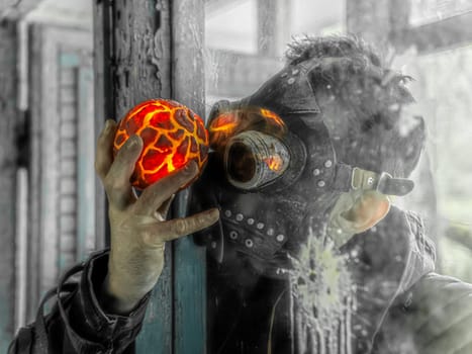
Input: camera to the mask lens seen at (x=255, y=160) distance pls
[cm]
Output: ~82.0 centimeters
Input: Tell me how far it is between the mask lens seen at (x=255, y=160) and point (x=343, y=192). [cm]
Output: ~9.9 centimeters
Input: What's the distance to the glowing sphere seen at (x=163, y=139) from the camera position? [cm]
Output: ~82.1 centimeters
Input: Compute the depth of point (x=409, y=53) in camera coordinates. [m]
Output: ~0.741 meters
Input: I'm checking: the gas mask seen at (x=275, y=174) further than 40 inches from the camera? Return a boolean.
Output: False
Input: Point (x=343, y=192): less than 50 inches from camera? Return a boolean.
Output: True
